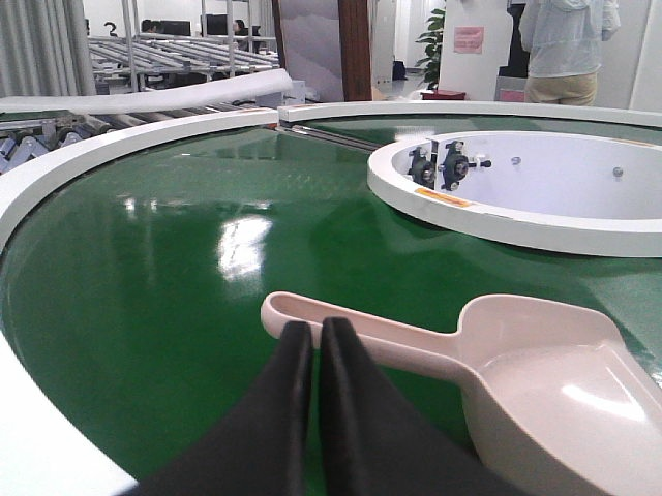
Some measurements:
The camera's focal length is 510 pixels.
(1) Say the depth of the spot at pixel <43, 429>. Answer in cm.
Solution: 28
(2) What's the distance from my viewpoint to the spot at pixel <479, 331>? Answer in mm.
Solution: 379
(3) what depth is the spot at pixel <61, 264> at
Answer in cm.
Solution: 56
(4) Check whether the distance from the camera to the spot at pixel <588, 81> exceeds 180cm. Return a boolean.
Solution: true
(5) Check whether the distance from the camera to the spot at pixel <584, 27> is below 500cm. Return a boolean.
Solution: true
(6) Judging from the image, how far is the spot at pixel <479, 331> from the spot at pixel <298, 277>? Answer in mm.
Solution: 214
